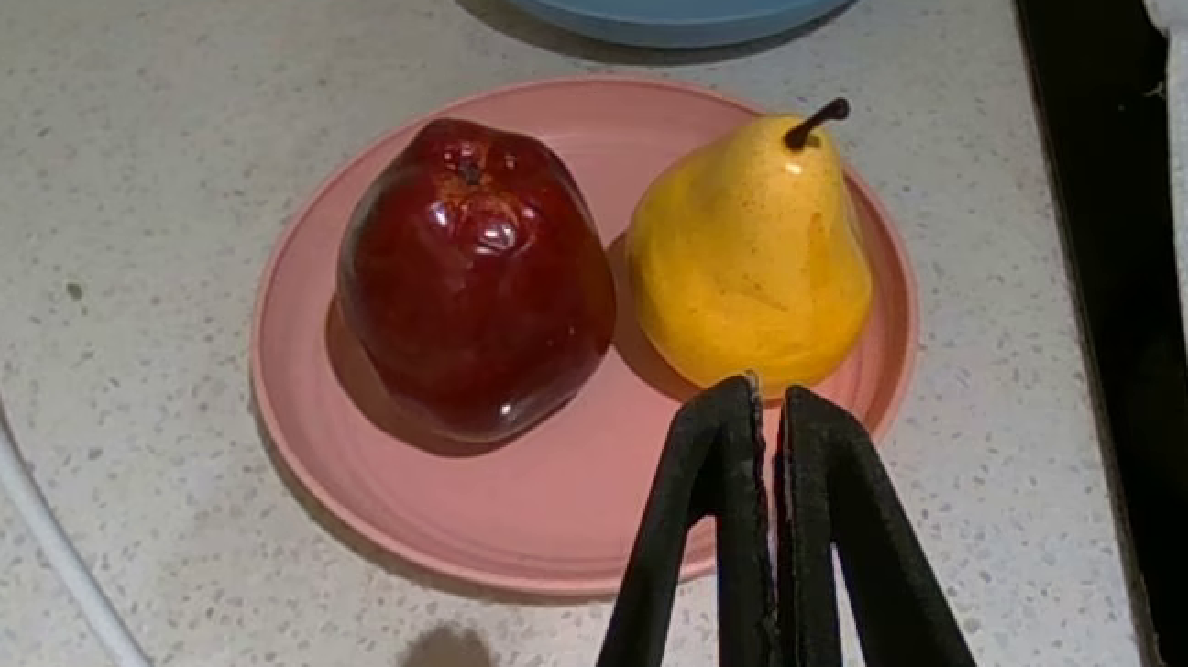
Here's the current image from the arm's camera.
Give me the width of the apple at <475, 268>, please. Measure in cm. Just the number.
Answer:
7.0
how far the pink plate at <516, 515> from the apple at <475, 268>
Measure in cm. Just the number.
Answer:
8.1
Which is at less depth: the pink plate at <516, 515> or the apple at <475, 268>?
Answer:
apple
